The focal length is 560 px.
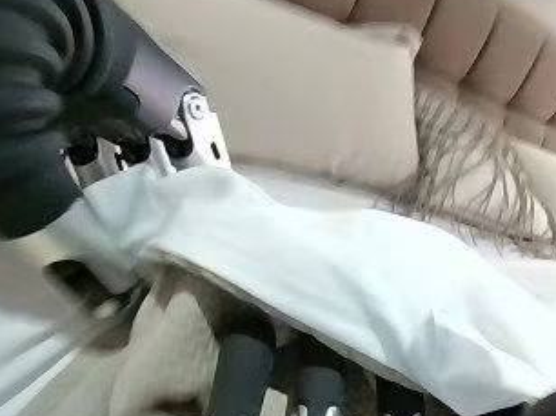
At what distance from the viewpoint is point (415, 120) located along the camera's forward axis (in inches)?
45.69

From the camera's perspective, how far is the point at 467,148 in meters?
1.120

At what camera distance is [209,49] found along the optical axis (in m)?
0.910

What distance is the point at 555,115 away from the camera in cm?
156.7

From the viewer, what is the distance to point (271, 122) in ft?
3.045

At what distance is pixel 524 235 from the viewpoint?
115.6 centimetres

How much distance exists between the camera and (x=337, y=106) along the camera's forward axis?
1.010m

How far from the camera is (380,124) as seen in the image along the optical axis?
1.061m

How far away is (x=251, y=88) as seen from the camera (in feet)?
3.016
